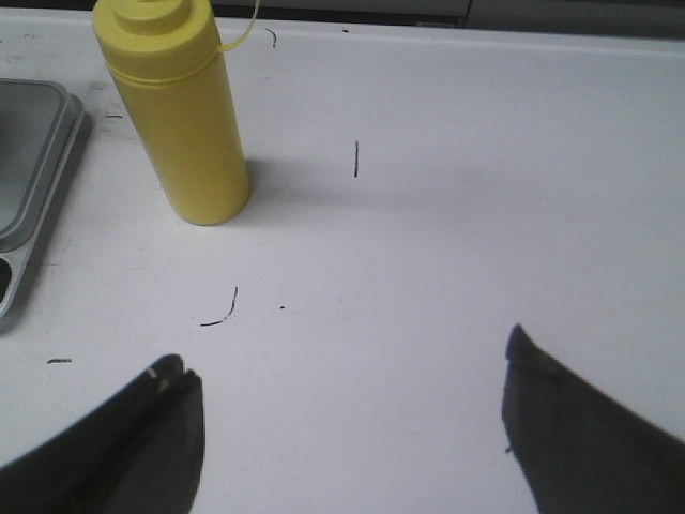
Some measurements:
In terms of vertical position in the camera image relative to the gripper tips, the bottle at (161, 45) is further up.
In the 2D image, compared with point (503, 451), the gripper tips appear higher.
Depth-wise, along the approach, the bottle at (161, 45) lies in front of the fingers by 0.182 m.
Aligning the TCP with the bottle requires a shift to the left.
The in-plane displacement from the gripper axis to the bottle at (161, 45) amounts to 0.093 m to the left and 0.071 m up.
